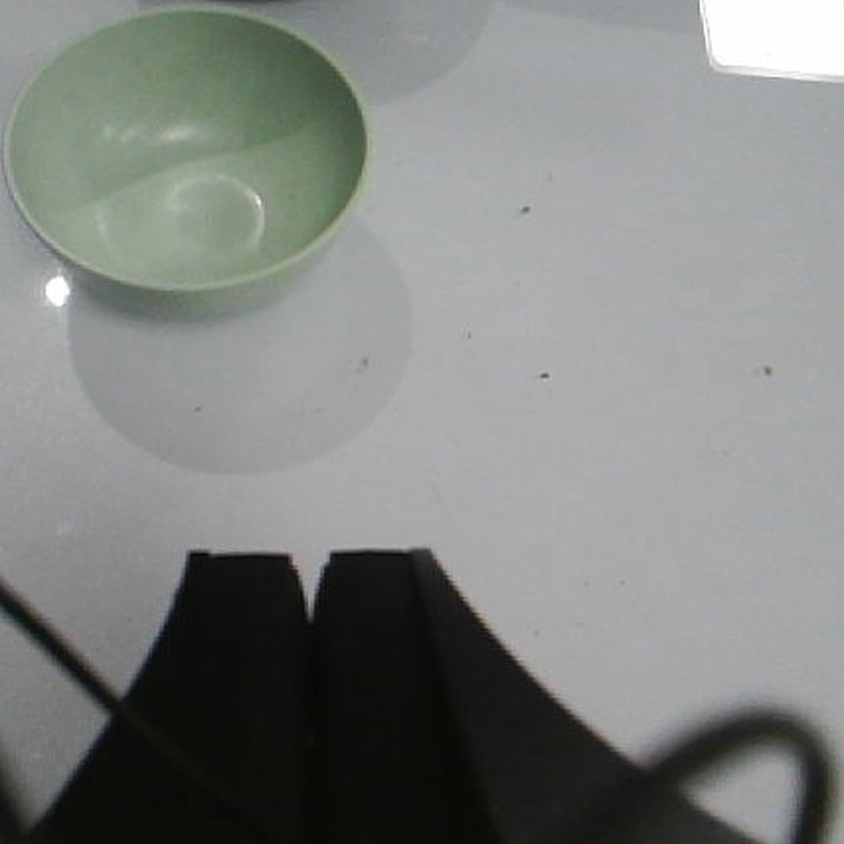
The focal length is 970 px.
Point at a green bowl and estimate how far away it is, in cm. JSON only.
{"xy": [186, 153], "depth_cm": 43.2}
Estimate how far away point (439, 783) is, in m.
0.08
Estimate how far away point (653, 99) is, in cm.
45.3
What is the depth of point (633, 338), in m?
0.39
